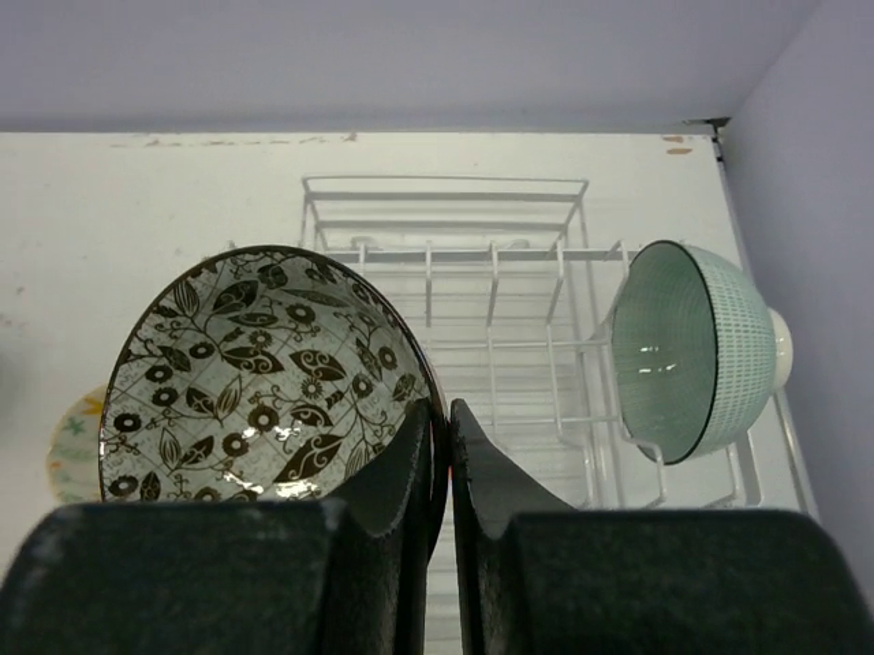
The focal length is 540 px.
Please work out how wide the pale teal bowl seen at [691, 348] is. [metres] 0.093 m.
Can you see whether the black-and-white leaf-patterned bowl seen at [258, 370] or the pale teal bowl seen at [691, 348] is farther from the camera? The pale teal bowl.
